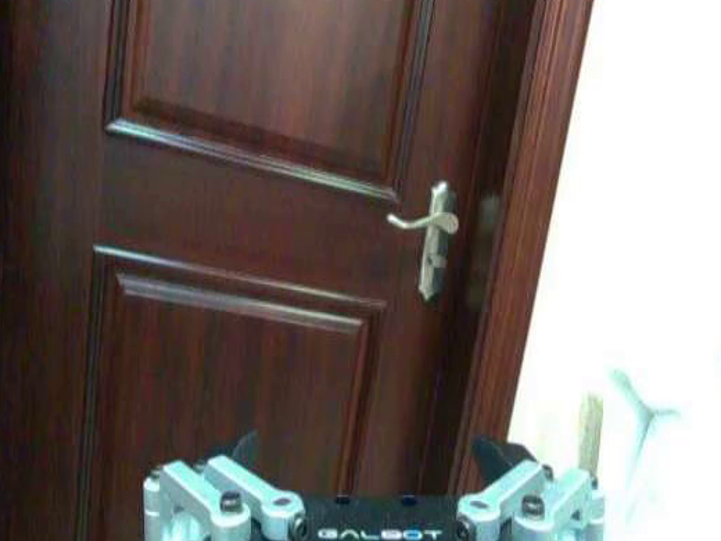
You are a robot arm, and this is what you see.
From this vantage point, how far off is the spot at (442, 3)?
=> The spot at (442, 3) sits about 73 centimetres away.
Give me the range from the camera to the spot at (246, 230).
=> About 70 centimetres.
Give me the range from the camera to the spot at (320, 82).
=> Its depth is about 70 centimetres.
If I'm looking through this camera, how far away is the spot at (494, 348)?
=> 70 centimetres.
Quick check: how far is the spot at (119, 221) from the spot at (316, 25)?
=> It's about 37 centimetres.
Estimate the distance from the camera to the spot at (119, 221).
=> The depth is 66 centimetres.
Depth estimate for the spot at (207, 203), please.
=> The depth is 68 centimetres.
